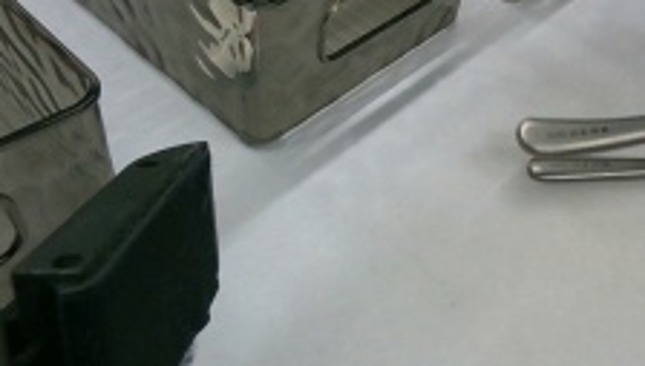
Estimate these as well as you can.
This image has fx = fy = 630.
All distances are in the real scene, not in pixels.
distance from the spot at pixel 352,183 to the spot at pixel 338,108 is roughly 45 mm
From the viewpoint of this photo, the spot at pixel 352,183 is 268 mm away.
Along the camera's viewing axis, the spot at pixel 53,79 is 215 mm out.
Out of the spot at pixel 82,298 and the spot at pixel 588,249, the one further from the camera is the spot at pixel 588,249.
